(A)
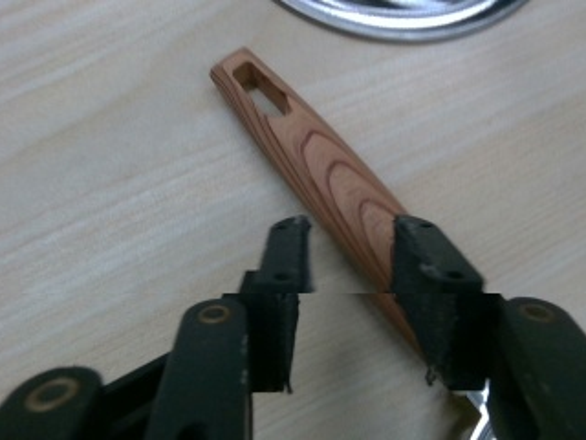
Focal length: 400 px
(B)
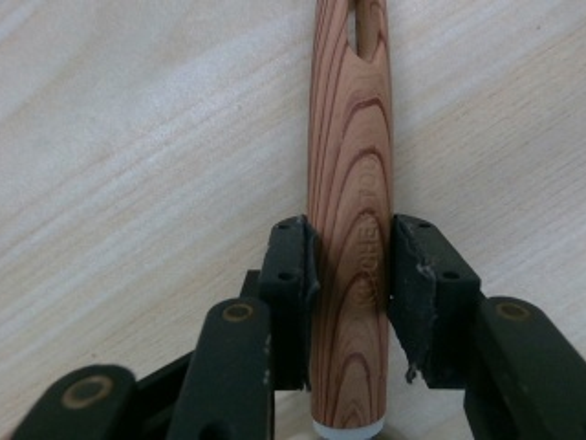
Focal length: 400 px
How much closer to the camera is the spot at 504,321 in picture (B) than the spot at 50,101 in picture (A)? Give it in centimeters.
8.2
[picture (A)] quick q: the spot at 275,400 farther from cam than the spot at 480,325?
Yes.
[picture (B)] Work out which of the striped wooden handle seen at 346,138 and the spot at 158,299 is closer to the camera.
striped wooden handle seen at 346,138
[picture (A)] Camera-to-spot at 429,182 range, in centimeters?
15.0
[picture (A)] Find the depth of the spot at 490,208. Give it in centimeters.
15.0
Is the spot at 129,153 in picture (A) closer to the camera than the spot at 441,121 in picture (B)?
No.
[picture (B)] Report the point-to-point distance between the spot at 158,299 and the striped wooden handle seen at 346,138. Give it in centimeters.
8.6
